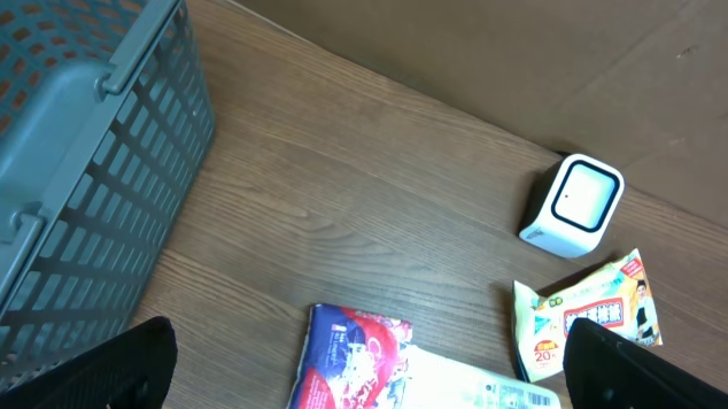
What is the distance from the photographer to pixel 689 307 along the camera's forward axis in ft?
1.811

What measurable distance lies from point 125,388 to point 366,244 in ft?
1.487

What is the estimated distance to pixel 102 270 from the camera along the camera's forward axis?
32.9 centimetres

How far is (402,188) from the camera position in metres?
0.550

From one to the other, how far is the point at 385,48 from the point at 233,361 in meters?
0.478

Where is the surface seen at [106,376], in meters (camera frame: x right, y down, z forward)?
(-0.046, 0.031, 0.066)

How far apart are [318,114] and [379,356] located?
35.3 cm

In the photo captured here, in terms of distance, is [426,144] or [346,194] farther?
[426,144]

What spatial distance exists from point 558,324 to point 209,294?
0.457m

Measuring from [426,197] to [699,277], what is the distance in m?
0.443

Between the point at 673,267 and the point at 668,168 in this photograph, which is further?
the point at 673,267

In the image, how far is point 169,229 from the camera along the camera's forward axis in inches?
18.40

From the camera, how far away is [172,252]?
19.18 inches

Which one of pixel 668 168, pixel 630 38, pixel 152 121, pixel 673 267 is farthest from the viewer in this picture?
pixel 673 267

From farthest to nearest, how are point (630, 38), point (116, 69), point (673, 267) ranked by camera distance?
point (673, 267)
point (630, 38)
point (116, 69)

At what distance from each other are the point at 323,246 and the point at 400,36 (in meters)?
0.312

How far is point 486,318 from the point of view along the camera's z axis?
1.676 ft

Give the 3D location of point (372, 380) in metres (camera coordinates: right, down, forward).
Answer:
(0.009, 0.197, 0.415)

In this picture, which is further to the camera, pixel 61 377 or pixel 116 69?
pixel 116 69

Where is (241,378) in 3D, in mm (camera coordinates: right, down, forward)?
(-151, 214, 455)

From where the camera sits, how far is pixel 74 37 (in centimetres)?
48.2

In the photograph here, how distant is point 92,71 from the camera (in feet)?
1.697

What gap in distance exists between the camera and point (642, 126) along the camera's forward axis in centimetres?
48.4
